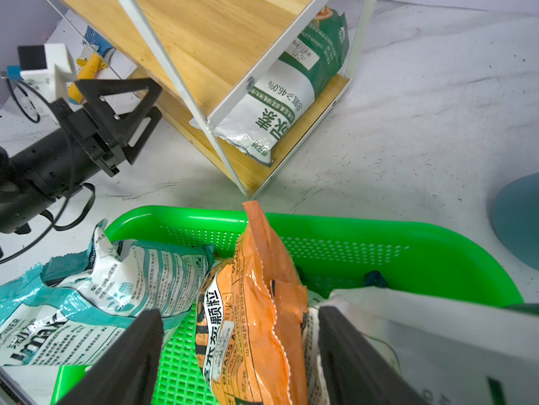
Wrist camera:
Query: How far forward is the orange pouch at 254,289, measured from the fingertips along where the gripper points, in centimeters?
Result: Roughly 6 cm.
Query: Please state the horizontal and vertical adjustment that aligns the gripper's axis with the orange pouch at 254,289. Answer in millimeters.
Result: Right by 12 mm / down by 47 mm.
